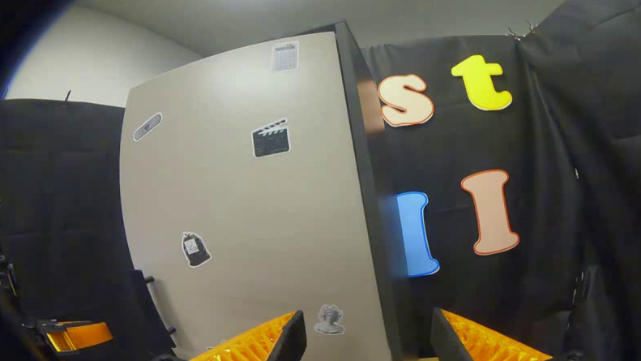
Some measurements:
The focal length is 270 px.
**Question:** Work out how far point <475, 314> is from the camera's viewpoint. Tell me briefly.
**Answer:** I'd say 25.5 inches.

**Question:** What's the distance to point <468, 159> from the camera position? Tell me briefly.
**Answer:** Around 29.0 inches.

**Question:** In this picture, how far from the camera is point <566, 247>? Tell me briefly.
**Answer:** It's 19.9 inches away.

